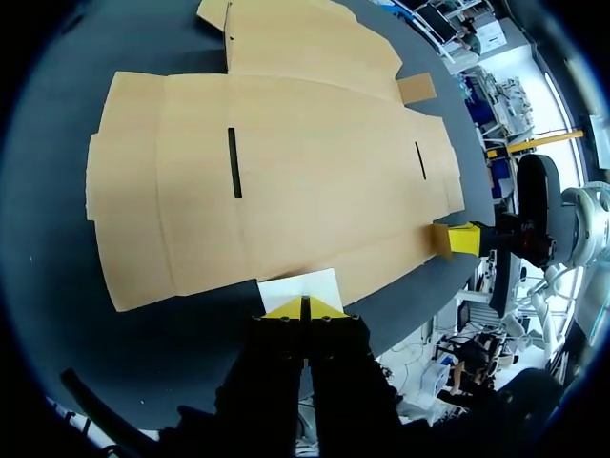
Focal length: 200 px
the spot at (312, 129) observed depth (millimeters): 131
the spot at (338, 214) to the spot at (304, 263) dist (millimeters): 41
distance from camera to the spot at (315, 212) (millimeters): 127
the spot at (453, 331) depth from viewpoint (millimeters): 1188
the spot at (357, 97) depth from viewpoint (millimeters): 155
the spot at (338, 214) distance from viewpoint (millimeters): 135
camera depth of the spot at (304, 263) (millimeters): 122
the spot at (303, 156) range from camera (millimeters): 127
